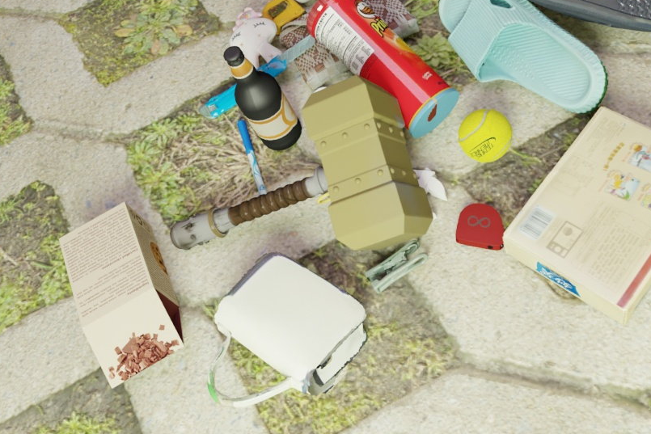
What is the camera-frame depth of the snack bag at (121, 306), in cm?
91.4
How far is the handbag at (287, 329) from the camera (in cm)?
82.0
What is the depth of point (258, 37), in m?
1.084
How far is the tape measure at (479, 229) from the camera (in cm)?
87.6
